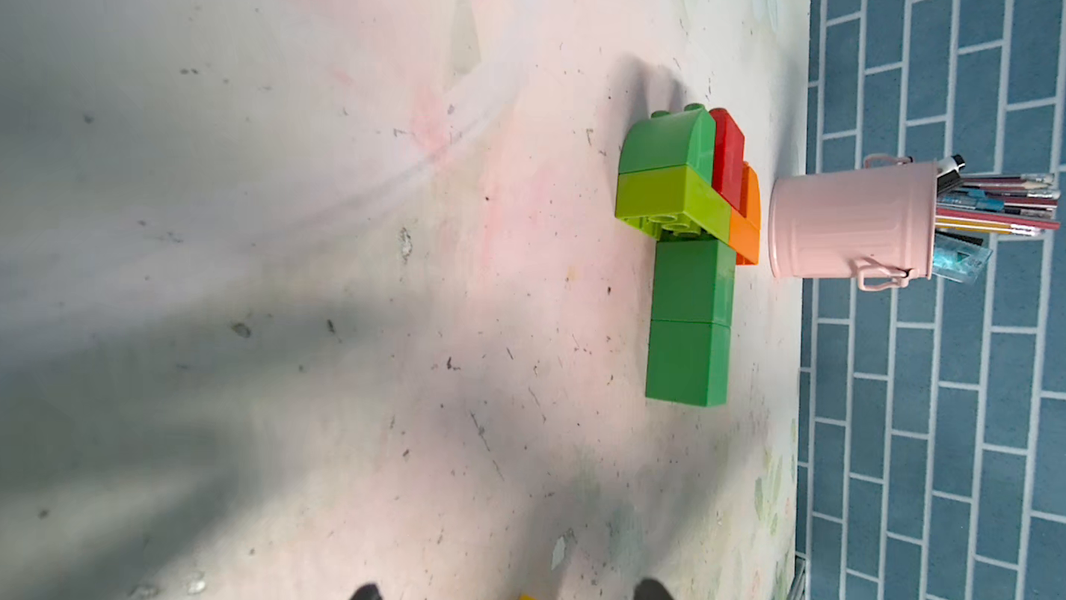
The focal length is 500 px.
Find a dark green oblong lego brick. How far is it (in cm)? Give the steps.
Position in the image: (672, 138)
Edge pixels: (626, 137), (714, 145)
Span in pixels = sqrt((714 - 626)^2 + (145 - 137)^2) = 88 px
Real span: about 4.0 cm
Depth = focal length * real span / span in pixels = 500 * 4.0 / 88 = 22.7 cm
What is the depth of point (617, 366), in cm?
23.8
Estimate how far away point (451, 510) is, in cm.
15.6
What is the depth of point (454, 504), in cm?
15.6
